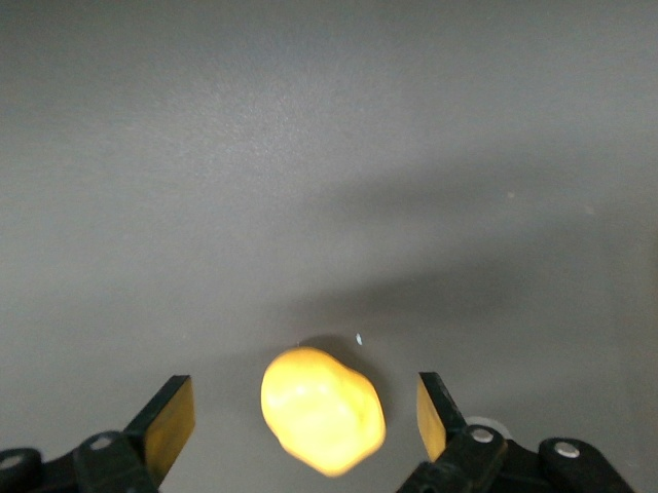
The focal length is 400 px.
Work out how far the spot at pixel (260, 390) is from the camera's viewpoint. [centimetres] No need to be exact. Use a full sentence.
Looking through the camera, the spot at pixel (260, 390) is about 30cm away.

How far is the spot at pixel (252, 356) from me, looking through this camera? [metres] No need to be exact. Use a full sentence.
From the viewpoint of this photo, the spot at pixel (252, 356) is 0.29m away.

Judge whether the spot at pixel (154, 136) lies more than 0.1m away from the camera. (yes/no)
Yes.

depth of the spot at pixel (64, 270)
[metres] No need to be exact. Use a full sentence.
From where the picture was taken, the spot at pixel (64, 270) is about 0.28m away.

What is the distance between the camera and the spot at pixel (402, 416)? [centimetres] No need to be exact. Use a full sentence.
The estimated depth of the spot at pixel (402, 416) from the camera is 30cm.

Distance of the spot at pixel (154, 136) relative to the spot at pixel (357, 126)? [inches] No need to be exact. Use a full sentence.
The 3D distance between the spot at pixel (357, 126) and the spot at pixel (154, 136) comes to 5in.

